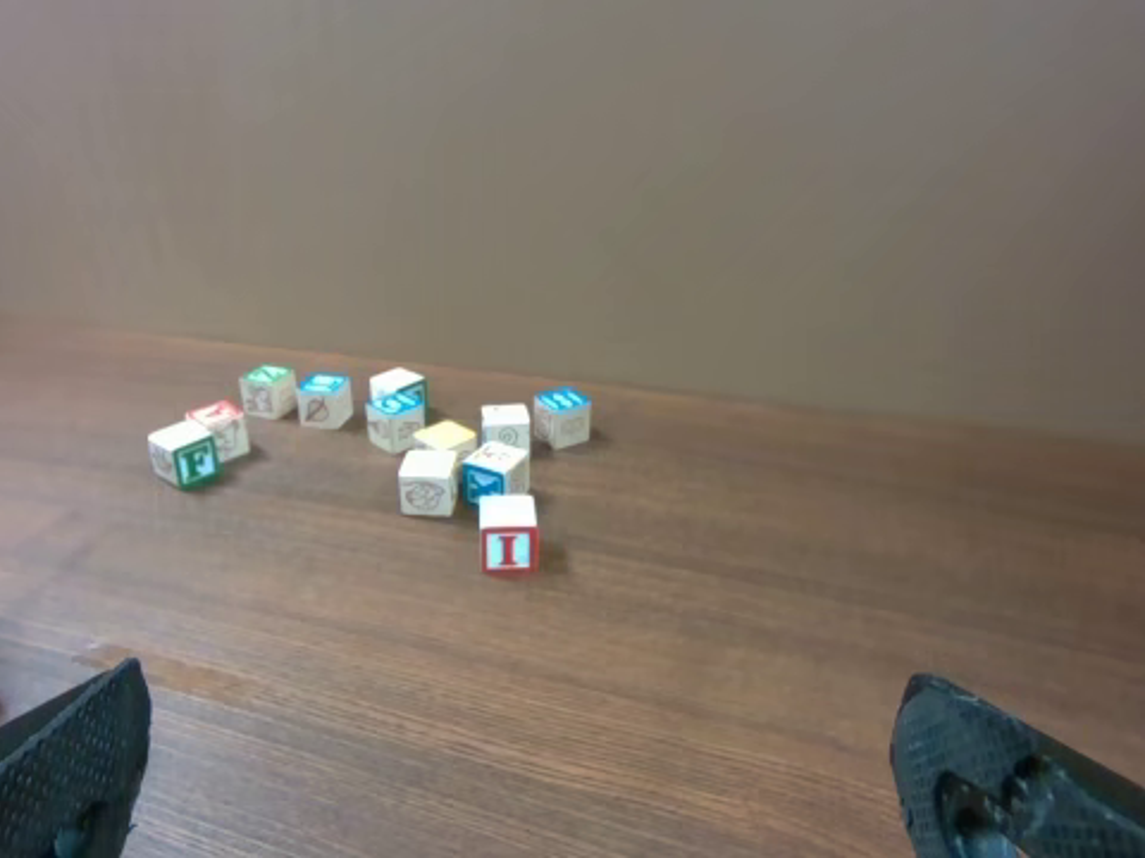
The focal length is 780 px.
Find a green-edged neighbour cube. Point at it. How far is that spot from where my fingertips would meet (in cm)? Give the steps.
Where the fingertips would meet: pixel (520, 710), depth ≈ 9.5 cm
Green-edged neighbour cube: pixel (182, 444), depth ≈ 48.8 cm
Ahead = object depth − fingertip depth = 48.8 − 9.5 = 39.3 cm
Right of the fingertips ≈ -21.5 cm
Down from the fingertips ≈ -2.3 cm
Total distance = √(ahead² + right² + down²) = √(39.3² + (-21.5)² + (-2.3)²) = 44.9 cm
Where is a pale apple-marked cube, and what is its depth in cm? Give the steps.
Pixel: (430, 465)
Opposite edges: (429, 451), (429, 515)
Size in pixels = 515 − 451 = 64 px
Physical size ≈ 3.8 cm
Distance = focal length × physical size ÷ size in pixels = 780 × 3.8 ÷ 64 = 46.3 cm
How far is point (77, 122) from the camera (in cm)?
68.1
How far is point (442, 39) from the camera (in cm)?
56.1
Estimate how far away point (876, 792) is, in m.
0.290
